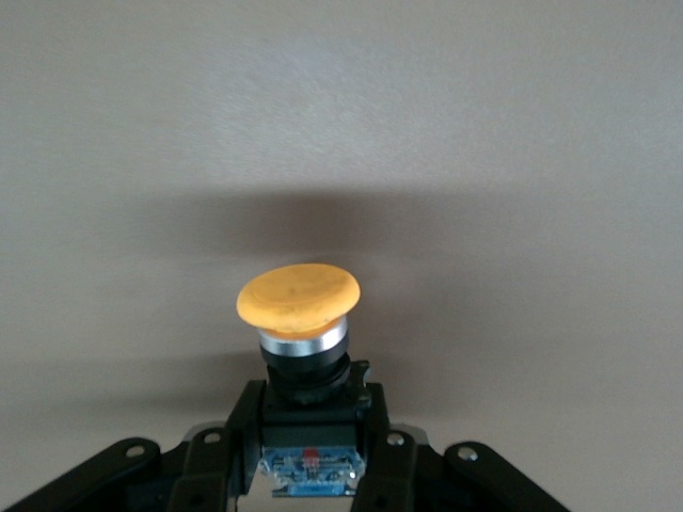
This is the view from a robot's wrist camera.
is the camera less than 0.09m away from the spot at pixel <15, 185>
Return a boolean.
False
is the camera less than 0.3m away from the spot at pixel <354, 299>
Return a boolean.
True
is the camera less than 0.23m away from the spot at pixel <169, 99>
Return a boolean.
True
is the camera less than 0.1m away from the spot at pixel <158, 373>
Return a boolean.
False
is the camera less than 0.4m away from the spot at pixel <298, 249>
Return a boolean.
True
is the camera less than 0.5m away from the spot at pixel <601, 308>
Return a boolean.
True
